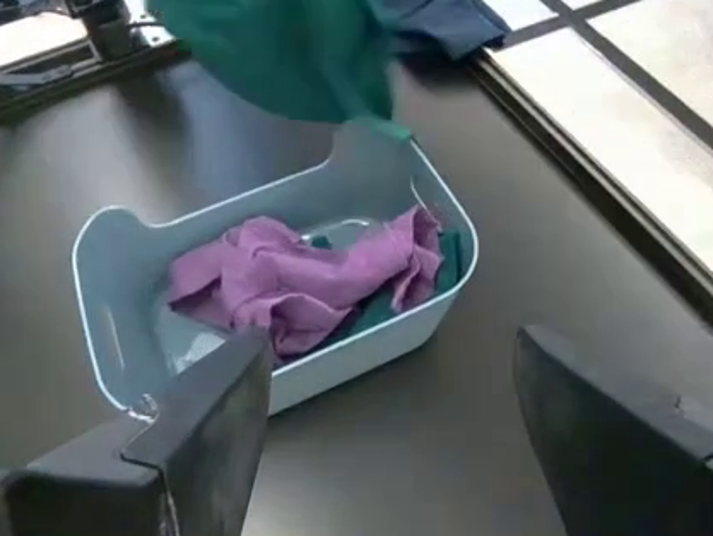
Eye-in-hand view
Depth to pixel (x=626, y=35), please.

about 202.2 cm

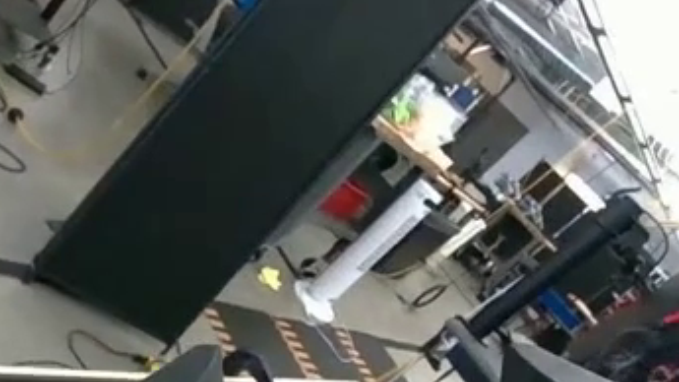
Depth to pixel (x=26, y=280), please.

about 195.0 cm

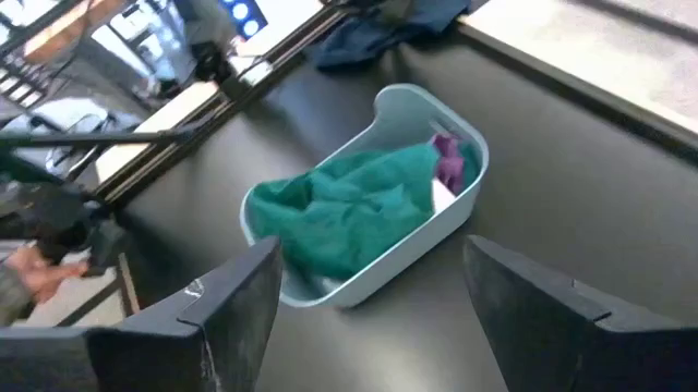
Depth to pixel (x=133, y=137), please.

about 65.4 cm

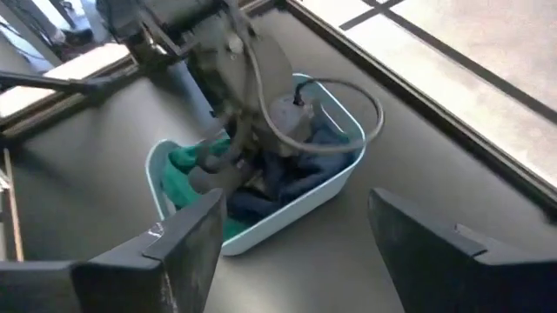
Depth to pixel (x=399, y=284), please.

about 8.6 cm

